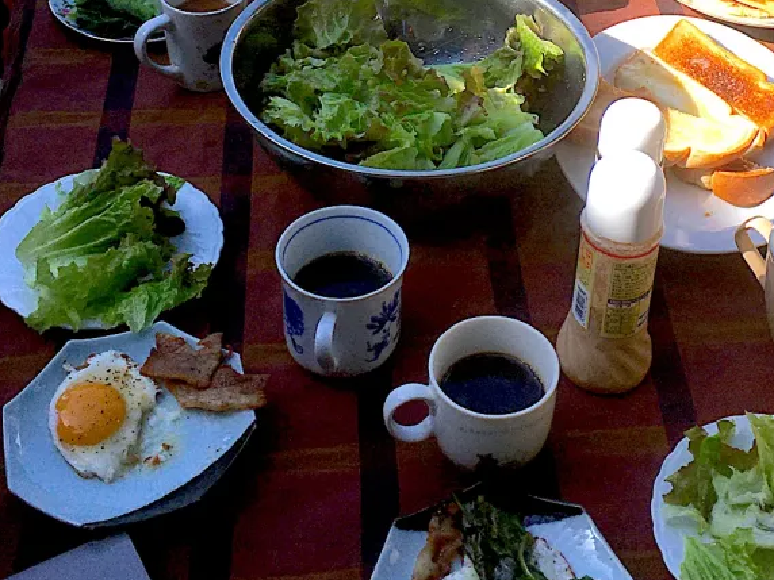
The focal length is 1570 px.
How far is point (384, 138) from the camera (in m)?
1.19
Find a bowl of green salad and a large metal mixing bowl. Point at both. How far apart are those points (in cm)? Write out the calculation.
Bowl of green salad: pixel (409, 80), depth ~ 125.0 cm
Large metal mixing bowl: pixel (436, 37), depth ~ 133.6 cm
Gap across the image ~ 4.3 cm
Depth gap = 133.6 - 125.0 = 8.6 cm
Total distance = sqrt(gap across the image**2 + depth gap**2) = sqrt(4.3**2 + 8.6**2) = 9.6 cm
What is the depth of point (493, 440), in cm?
103.5
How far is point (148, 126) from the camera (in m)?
1.32
